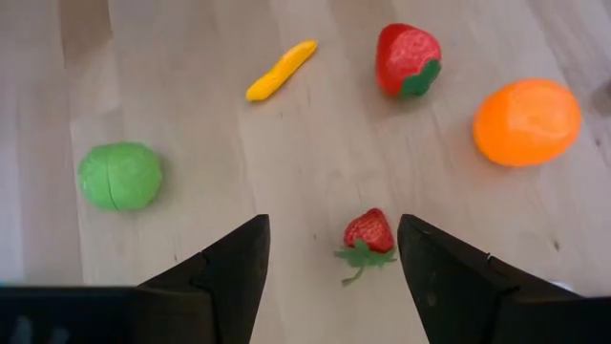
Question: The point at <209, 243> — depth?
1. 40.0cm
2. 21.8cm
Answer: 2. 21.8cm

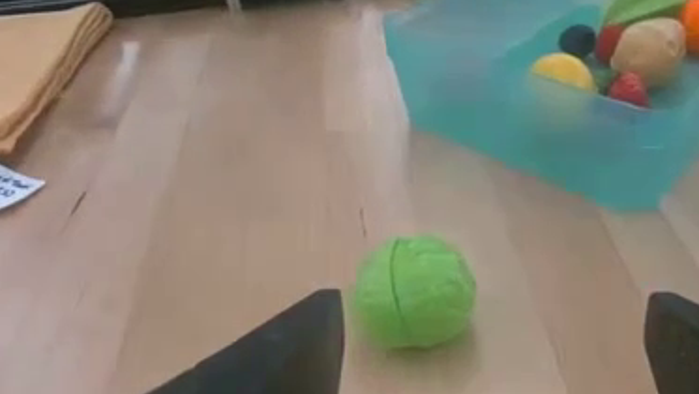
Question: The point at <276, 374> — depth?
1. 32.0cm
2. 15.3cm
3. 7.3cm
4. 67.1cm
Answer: 3. 7.3cm

